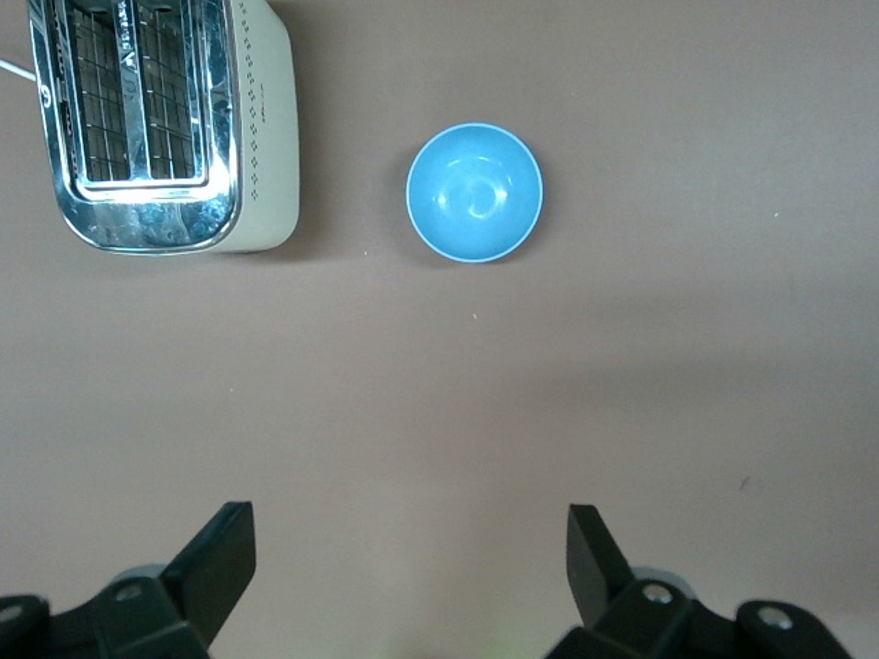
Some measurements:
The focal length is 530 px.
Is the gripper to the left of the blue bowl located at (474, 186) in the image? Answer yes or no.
Yes.
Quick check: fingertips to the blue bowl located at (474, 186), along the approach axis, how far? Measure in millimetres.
406 mm.
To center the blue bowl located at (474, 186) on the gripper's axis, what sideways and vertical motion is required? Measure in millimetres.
Right by 41 mm / up by 183 mm.
